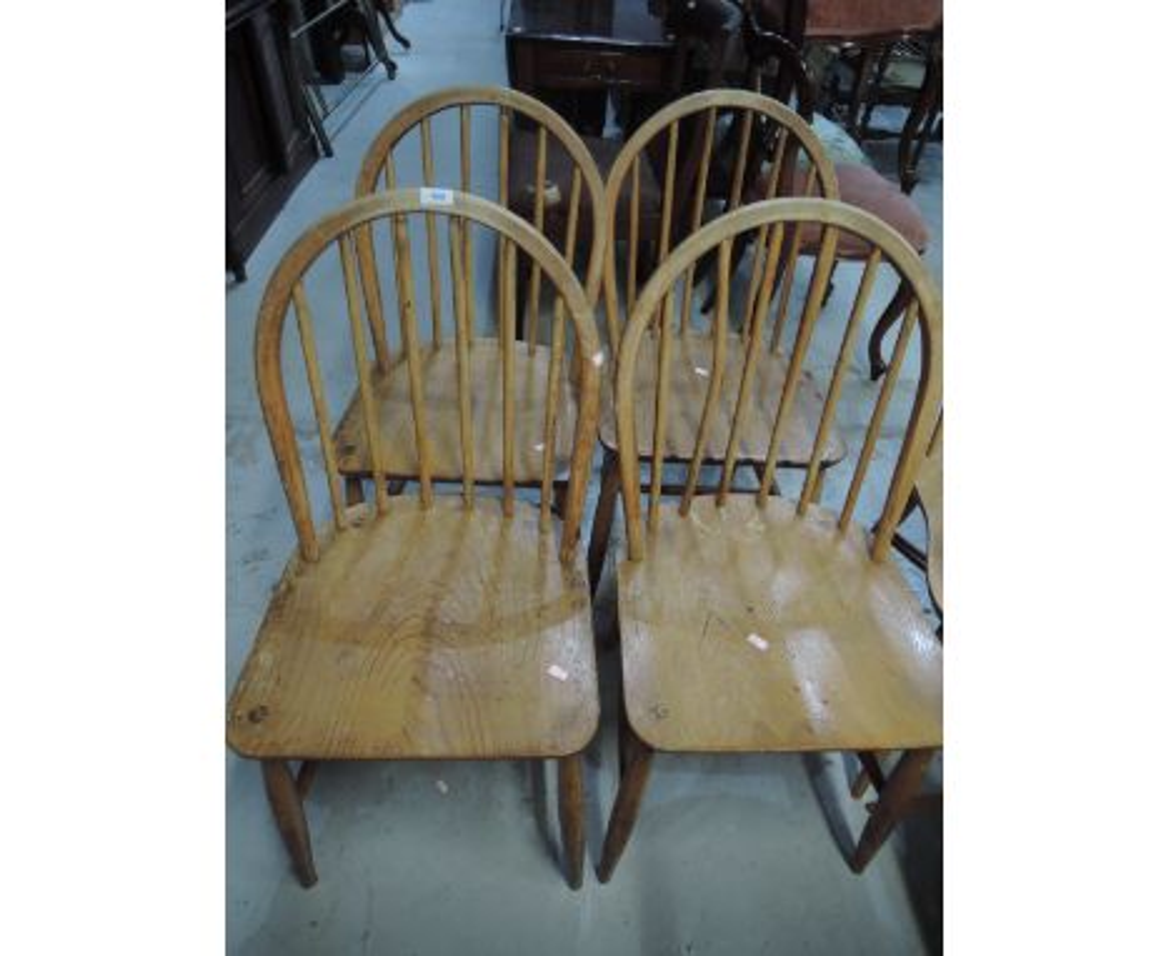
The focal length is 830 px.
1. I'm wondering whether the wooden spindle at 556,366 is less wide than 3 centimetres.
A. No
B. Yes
B.
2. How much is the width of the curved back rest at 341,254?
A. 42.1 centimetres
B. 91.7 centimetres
A.
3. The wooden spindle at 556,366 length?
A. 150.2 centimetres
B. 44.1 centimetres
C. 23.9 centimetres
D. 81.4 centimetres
B.
